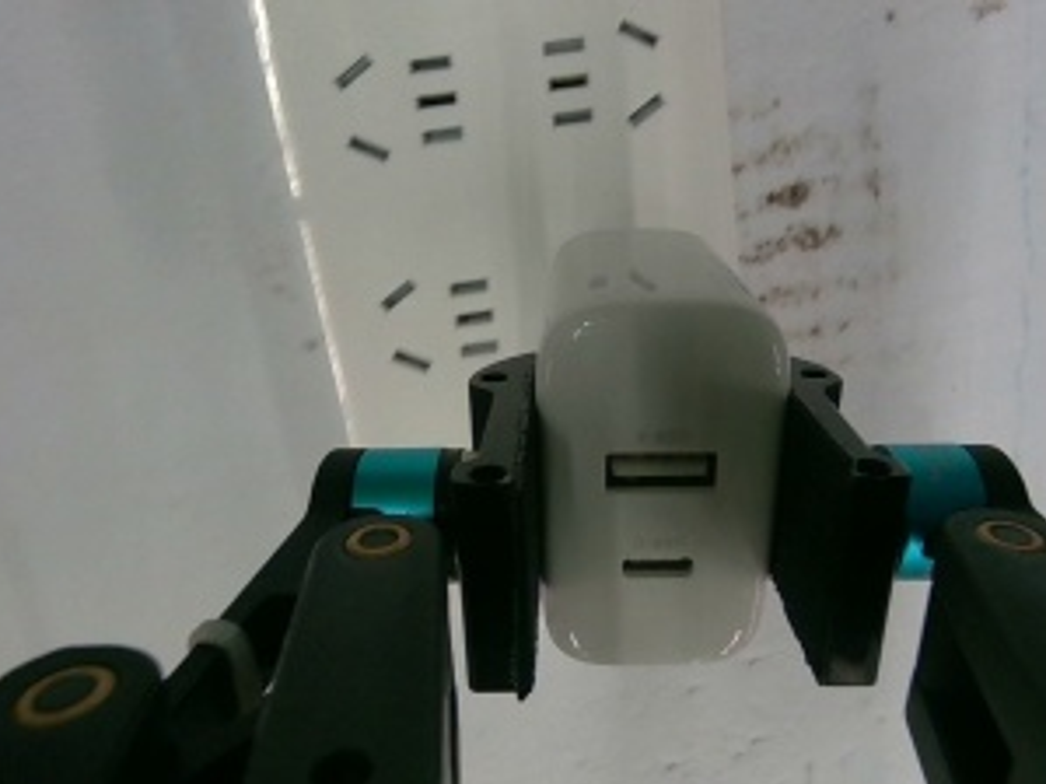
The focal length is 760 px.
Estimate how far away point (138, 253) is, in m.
0.173
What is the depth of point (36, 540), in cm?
19.2
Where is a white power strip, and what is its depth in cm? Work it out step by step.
Location: (498, 127)
Edges: (302, 222), (732, 222)
Apparent size = 732 − 302 = 430 px
True size ≈ 8.5 cm
Distance from the camera = focal length × true size ÷ apparent size = 760 × 8.5 ÷ 430 = 15.0 cm
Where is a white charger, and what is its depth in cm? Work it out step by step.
Location: (662, 358)
Edges: (543, 448), (778, 448)
Apparent size = 778 − 543 = 235 px
True size ≈ 3.0 cm
Distance from the camera = focal length × true size ÷ apparent size = 760 × 3.0 ÷ 235 = 9.7 cm
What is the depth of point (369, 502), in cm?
8.9
